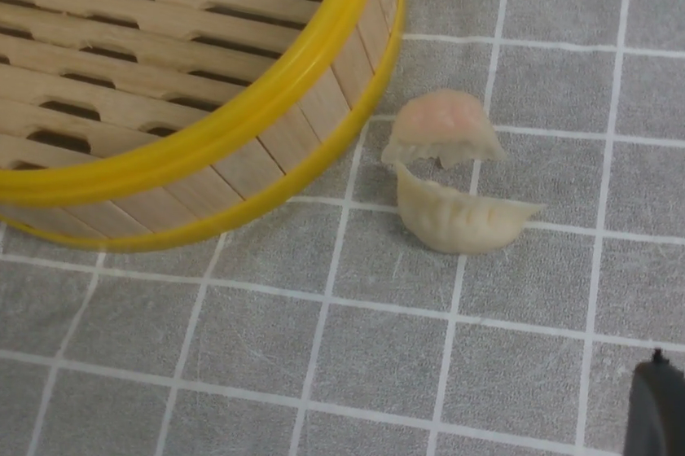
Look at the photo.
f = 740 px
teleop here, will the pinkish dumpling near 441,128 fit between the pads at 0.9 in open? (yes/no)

No.

